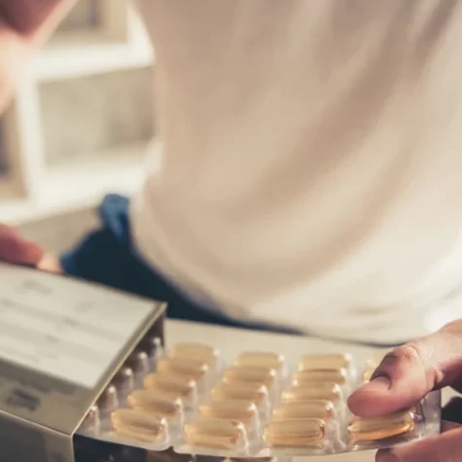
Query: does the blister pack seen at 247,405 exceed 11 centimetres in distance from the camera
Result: yes
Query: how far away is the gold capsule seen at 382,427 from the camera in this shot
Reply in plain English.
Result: I'd say 24.8 centimetres.
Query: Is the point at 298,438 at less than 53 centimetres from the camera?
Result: yes
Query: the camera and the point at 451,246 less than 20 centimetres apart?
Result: no
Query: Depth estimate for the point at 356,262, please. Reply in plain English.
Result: About 39.7 centimetres from the camera.
